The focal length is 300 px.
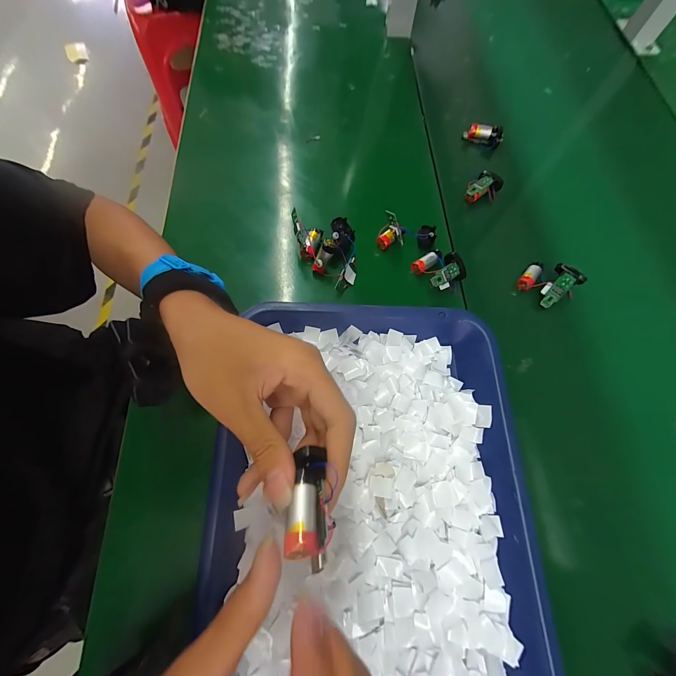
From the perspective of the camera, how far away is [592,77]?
61.0 cm

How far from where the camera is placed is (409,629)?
223 mm

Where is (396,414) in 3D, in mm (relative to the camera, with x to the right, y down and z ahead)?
(53, 70, 275)

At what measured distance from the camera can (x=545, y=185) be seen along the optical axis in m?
0.81

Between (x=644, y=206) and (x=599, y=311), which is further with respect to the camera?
(x=599, y=311)

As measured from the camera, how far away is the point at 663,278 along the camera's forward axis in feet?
2.77

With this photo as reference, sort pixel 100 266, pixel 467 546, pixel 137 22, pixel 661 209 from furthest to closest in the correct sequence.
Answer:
pixel 137 22
pixel 661 209
pixel 100 266
pixel 467 546

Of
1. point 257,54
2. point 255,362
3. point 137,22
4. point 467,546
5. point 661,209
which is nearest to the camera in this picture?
point 255,362

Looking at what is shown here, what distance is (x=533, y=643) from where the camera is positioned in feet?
0.71

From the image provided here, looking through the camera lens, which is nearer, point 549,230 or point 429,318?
point 429,318

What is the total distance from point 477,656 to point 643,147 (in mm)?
1006

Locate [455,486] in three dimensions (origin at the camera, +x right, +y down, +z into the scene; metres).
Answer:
(0.100, 0.127, 0.258)

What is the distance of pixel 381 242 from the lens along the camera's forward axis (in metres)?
0.35

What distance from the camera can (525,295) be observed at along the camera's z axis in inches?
39.44

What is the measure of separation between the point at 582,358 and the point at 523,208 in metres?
0.52

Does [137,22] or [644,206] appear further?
[137,22]

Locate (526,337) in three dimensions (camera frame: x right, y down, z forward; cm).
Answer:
(65.8, -0.2, 104.6)

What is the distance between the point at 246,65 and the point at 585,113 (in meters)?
0.71

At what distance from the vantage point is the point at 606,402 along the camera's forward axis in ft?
3.08

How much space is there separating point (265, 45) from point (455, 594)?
2.400ft

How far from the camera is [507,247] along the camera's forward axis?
0.99 meters

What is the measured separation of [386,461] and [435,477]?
0.05 metres

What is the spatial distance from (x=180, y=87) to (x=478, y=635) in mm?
1980
